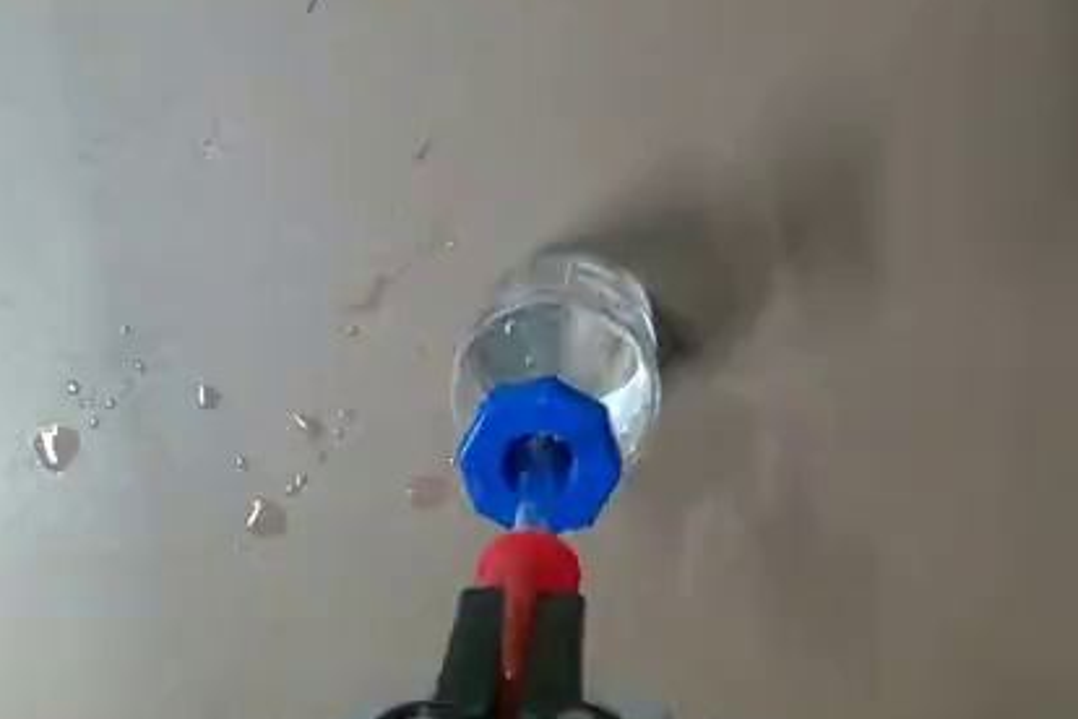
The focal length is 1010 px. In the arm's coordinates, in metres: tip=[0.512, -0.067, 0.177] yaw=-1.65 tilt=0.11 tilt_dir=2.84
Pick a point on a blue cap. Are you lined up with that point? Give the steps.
Blue cap: pixel (532, 454)
Going straight down, the gripper lands at: (552, 459)
Gap right in the image ~ -0.004 m
Gap up in the image ~ 0.000 m
Image right, in the arm's axes = (cos(yaw), sin(yaw)) = (cos(-1.65), sin(-1.65)) = (-0.079, -0.997)
Image up, in the arm's axes = (-sin(yaw), cos(yaw)) = (0.997, -0.079)
Move = gap right * image right + gap up * image up = -0.004 * (-0.079, -0.997) + 0.000 * (0.997, -0.079) = (0.000, 0.004) m
Goal = tip + move = (0.512, -0.067) + (0.000, 0.004) = (0.512, -0.063) m
Distance to move = sqrt(0.000**2 + 0.004**2) = 0.004 m
Lined up (within 0.02 m)? 0.004 < 0.02, so yes
